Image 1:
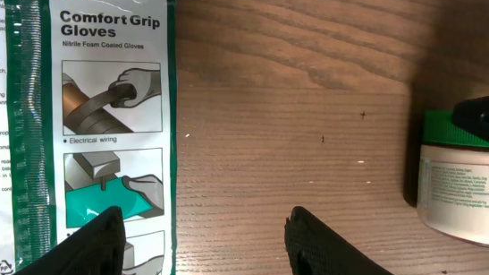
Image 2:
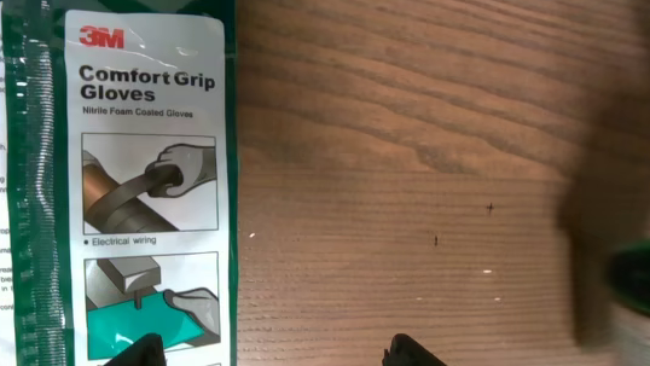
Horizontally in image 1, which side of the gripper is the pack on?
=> Left
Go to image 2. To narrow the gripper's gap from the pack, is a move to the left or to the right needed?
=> Left
